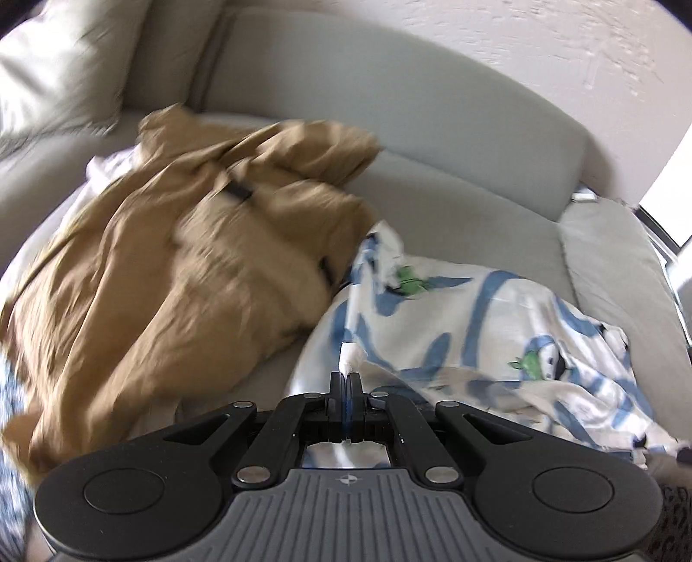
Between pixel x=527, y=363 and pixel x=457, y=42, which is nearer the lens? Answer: pixel x=527, y=363
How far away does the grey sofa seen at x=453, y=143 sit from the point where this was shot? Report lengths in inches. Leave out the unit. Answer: 22.9
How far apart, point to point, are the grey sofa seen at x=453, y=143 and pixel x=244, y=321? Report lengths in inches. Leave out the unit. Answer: 23.0
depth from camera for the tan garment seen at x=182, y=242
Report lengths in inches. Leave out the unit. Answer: 9.3
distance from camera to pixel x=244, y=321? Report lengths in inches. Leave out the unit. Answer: 8.1
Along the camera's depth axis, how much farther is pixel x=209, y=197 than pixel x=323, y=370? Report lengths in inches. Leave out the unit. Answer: 1.4
